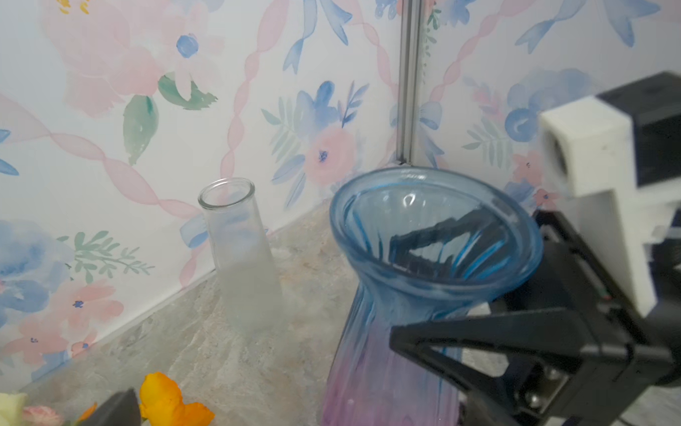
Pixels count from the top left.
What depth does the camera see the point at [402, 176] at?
The depth of the point at [402, 176] is 22.1 cm.
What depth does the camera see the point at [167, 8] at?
The depth of the point at [167, 8] is 41.2 cm.
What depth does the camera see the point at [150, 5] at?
The depth of the point at [150, 5] is 39.8 cm.
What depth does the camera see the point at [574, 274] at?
The depth of the point at [574, 274] is 18.0 cm.
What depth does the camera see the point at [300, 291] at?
The depth of the point at [300, 291] is 52.7 cm.
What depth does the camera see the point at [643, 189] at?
The depth of the point at [643, 189] is 14.6 cm.
